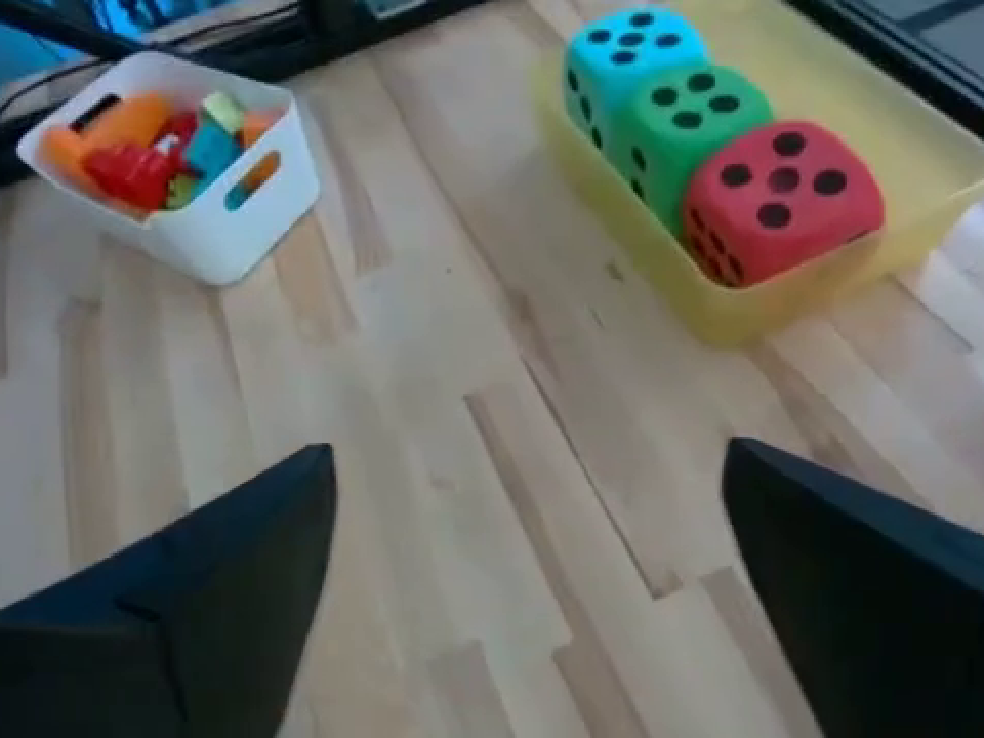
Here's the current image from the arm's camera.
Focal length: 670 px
Relative to the tray at pixel [939, 150], is the camera's pointing error a leftward one?
yes
Would the white bin at pixel [220, 232] be on the left or right hand side of a person facing the camera head-on?
right
